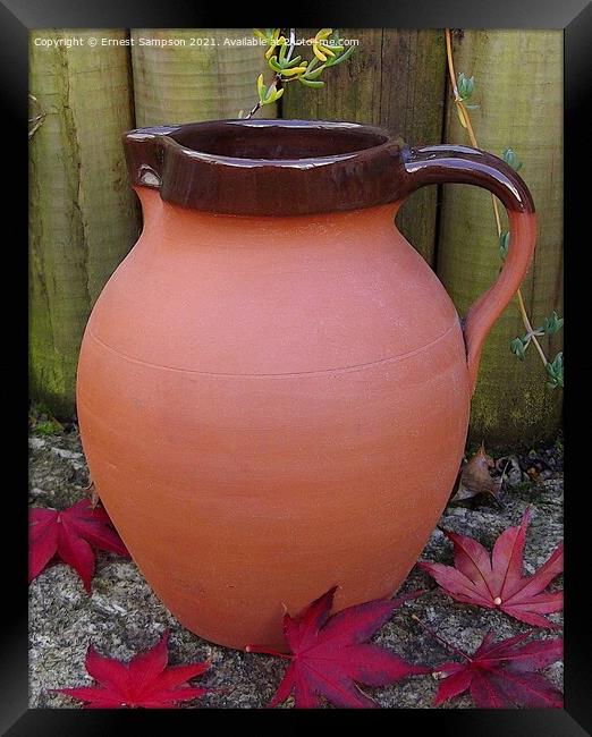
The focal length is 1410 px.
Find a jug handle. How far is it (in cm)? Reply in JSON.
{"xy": [517, 219], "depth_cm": 69.2}
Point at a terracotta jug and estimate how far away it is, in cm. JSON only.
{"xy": [281, 365], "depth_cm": 63.4}
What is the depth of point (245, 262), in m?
0.649
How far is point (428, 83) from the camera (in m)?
0.830
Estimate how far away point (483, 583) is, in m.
0.770
